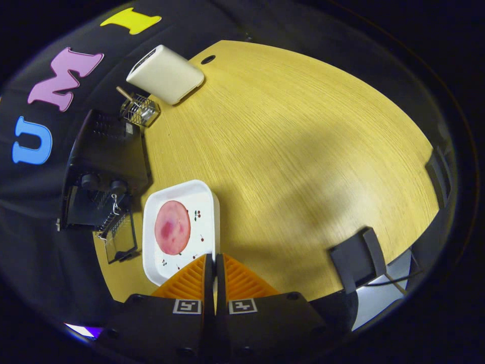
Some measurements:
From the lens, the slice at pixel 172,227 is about 193mm away.
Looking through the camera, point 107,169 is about 233mm away.
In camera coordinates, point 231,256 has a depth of 214mm.
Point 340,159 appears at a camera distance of 175mm.
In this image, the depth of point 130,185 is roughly 289mm.
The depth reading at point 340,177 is 172mm.
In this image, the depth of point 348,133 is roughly 174mm.
